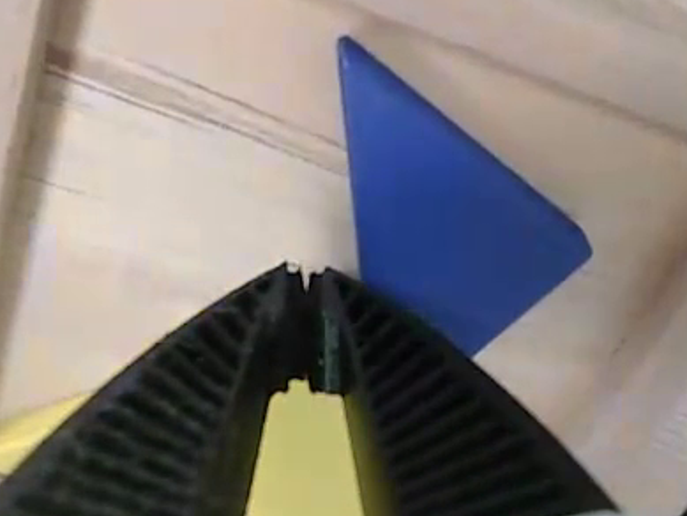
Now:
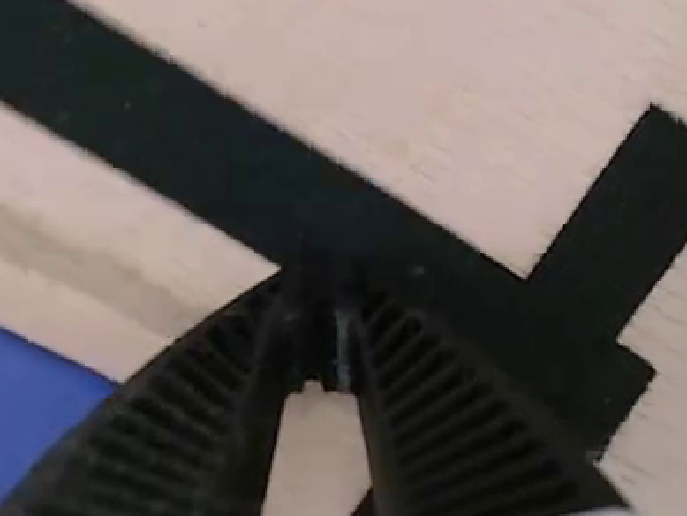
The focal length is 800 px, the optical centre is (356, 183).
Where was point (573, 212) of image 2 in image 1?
out of view
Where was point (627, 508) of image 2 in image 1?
on the gripper
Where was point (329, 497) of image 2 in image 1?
out of view
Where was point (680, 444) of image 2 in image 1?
out of view
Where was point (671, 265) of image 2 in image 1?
out of view
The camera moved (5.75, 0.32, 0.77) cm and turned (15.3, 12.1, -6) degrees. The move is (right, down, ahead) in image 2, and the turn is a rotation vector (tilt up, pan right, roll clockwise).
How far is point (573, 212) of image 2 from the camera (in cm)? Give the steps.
Match in image 1: out of view, so can't triangulate
Depth: about 11.9 cm
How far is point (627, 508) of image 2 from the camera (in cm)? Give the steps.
Match in image 1: it moves with the camera, so can't triangulate
Depth: about 8.2 cm
